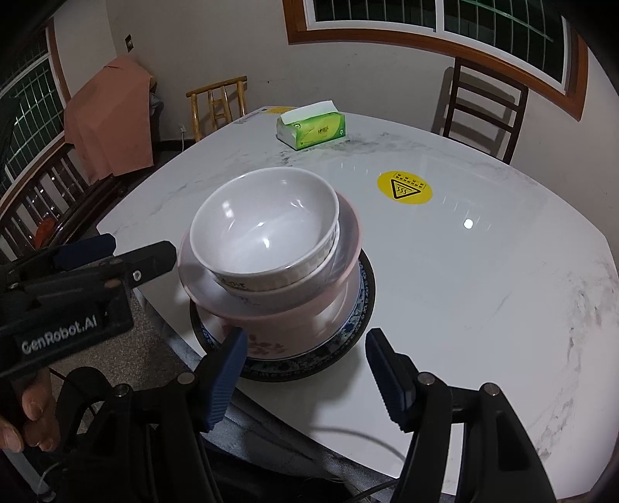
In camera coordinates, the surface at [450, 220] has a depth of twelve inches.
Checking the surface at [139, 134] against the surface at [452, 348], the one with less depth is the surface at [452, 348].
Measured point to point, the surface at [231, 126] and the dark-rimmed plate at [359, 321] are twenty-eight inches apart.
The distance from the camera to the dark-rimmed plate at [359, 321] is eight inches.
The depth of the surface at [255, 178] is eight inches.
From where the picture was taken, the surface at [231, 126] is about twenty-five inches away.
